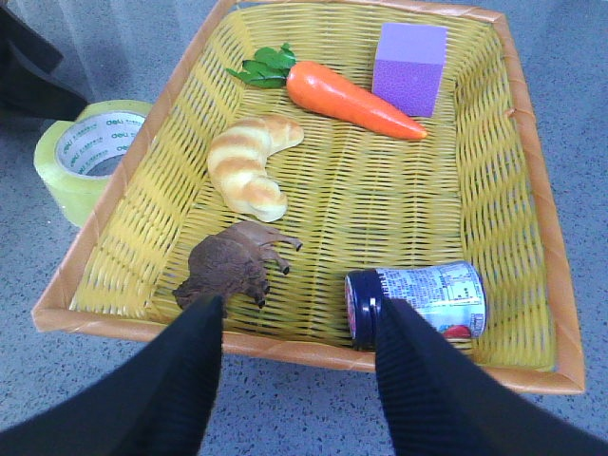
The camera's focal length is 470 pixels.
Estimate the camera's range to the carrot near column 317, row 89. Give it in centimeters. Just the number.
43.6
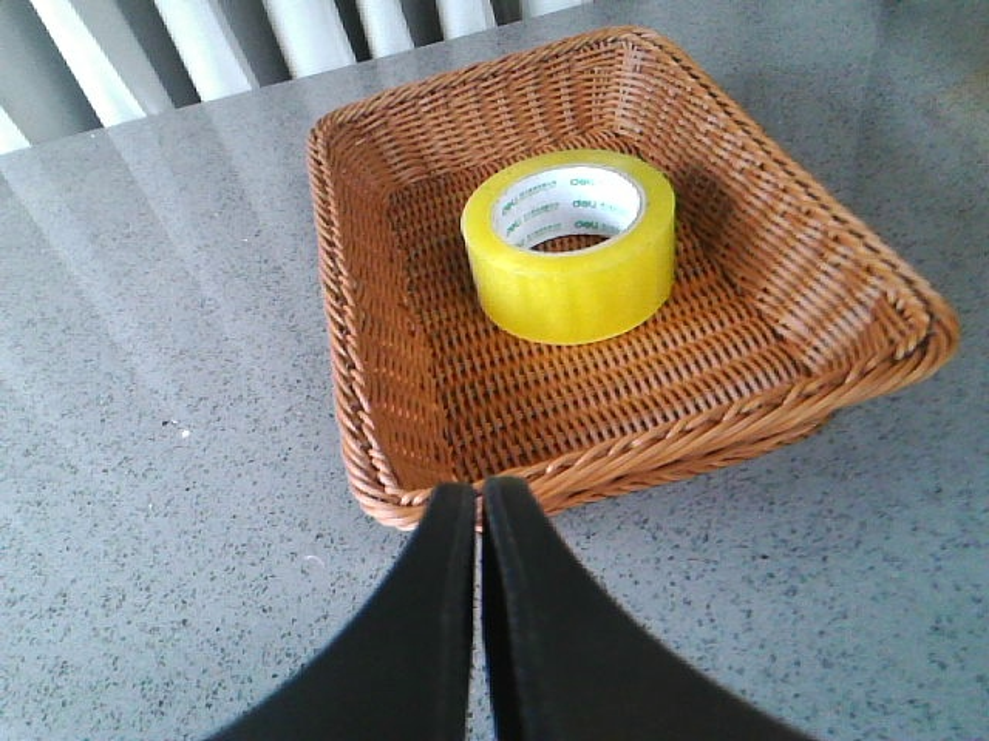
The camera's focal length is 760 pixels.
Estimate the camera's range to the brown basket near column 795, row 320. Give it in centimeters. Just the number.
35.7
